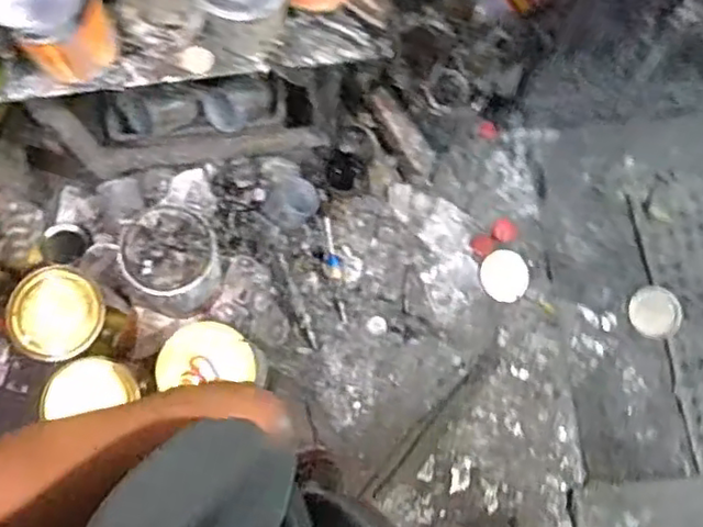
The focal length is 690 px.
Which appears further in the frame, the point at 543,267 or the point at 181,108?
the point at 543,267

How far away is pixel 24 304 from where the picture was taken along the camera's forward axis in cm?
125.9

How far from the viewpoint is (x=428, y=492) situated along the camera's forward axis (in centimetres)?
137.6

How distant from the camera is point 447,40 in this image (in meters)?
1.25

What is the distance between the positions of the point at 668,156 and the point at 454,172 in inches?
18.22

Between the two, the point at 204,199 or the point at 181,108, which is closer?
the point at 181,108

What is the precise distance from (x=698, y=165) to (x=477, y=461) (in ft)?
2.58

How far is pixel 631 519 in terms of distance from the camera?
1371 millimetres

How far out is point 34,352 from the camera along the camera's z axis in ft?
3.98

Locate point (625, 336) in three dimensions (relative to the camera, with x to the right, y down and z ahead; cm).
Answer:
(57.9, 15.4, 146.6)

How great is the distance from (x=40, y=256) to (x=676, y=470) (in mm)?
1382

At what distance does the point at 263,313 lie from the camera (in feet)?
4.75

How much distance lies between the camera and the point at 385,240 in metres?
1.49

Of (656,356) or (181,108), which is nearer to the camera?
(181,108)

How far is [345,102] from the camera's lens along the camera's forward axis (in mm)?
1401

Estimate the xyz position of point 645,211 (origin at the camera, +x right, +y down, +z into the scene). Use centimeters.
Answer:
(63.6, -11.3, 150.2)

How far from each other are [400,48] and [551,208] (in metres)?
0.50

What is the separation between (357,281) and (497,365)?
336mm

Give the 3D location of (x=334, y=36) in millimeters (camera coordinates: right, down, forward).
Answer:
(-23, -306, 936)

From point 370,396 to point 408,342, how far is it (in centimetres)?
13.7

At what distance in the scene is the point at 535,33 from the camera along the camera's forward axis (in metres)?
1.14
